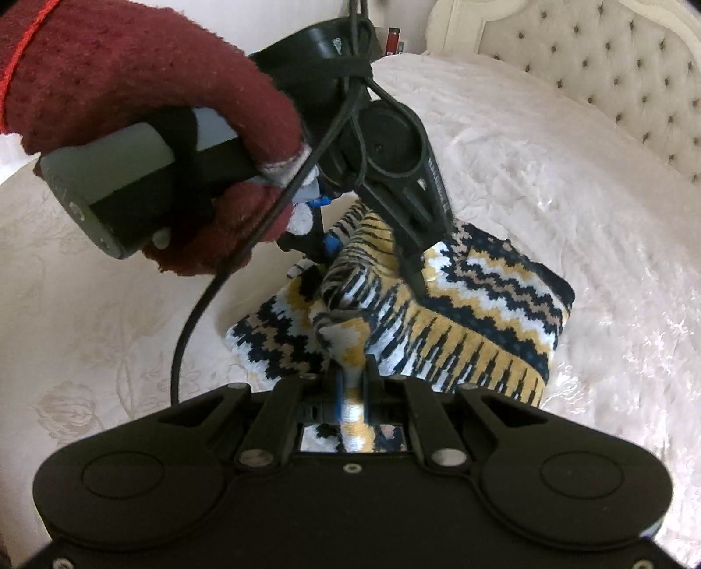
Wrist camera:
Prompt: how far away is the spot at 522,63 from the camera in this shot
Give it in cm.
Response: 102.4 centimetres.

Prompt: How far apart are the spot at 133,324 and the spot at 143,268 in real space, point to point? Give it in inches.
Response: 2.4 inches.

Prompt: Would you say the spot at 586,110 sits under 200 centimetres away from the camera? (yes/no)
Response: Yes.

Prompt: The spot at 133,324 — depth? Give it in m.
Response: 0.219 metres.

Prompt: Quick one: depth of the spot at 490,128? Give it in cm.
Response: 65.3 centimetres.

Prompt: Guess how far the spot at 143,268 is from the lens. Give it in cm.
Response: 25.3 centimetres.

